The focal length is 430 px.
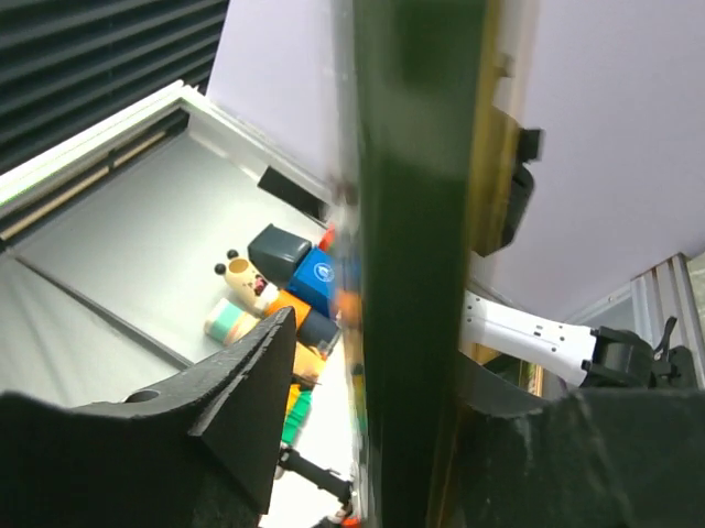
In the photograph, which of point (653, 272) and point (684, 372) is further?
point (653, 272)

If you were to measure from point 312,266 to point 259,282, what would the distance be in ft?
1.195

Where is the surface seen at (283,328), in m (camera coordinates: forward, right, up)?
(0.127, -0.022, -0.019)

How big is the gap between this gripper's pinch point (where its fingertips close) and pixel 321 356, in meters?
2.629

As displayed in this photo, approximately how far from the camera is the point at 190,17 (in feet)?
8.935

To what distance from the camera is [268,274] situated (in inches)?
113.76

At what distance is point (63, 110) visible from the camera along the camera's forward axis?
2209 millimetres

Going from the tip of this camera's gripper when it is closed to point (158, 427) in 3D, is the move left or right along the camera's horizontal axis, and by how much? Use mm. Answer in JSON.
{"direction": "left", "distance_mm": 19}

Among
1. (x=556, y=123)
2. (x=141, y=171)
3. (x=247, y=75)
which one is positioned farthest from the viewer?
(x=141, y=171)

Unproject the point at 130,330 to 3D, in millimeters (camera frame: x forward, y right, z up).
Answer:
(2484, -1328, -398)

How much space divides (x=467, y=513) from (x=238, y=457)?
44 mm

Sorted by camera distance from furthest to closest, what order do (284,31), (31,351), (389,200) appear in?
(31,351) > (284,31) > (389,200)

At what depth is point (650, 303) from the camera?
708 millimetres

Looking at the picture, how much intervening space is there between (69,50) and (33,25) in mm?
167

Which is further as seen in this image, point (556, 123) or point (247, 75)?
point (247, 75)

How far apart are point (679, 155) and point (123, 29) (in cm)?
265.3

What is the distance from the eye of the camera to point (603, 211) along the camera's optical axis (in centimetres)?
71.8

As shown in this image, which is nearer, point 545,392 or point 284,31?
point 284,31

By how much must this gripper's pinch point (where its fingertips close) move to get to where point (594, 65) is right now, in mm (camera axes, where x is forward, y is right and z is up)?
(440, 327, 289)

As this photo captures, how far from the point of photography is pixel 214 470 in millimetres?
70

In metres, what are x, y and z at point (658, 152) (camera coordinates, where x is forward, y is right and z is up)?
(0.629, 0.437, 0.161)

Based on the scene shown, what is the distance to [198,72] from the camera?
312.6cm

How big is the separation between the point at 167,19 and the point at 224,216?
127.9 cm

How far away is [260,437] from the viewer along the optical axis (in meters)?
0.100

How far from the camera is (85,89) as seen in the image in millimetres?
2318

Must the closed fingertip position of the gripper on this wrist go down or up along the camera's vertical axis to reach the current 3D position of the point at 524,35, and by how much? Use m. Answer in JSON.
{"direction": "up", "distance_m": 0.334}

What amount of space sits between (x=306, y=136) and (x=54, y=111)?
6.688 feet
